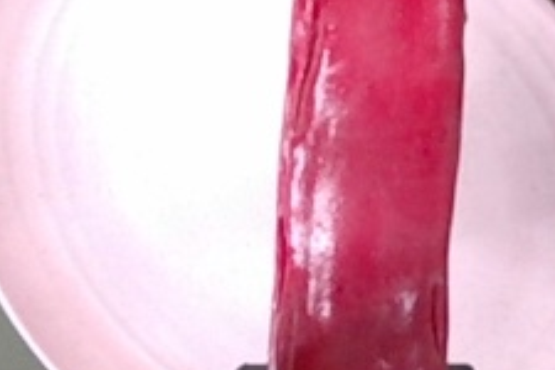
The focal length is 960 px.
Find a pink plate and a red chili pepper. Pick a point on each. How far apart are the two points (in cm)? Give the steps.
Pink plate: pixel (117, 60), depth: about 25.5 cm
Red chili pepper: pixel (368, 161), depth: about 12.4 cm
Difference across the image: about 7.4 cm
Depth difference = 25.5 - 12.4 = 13.1 cm
Total distance = sqrt(difference across the image^2 + depth difference^2) = sqrt(7.4^2 + 13.1^2) = 15.0 cm
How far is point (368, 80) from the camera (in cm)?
12.2
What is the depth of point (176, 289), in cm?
27.9
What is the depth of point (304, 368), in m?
0.128
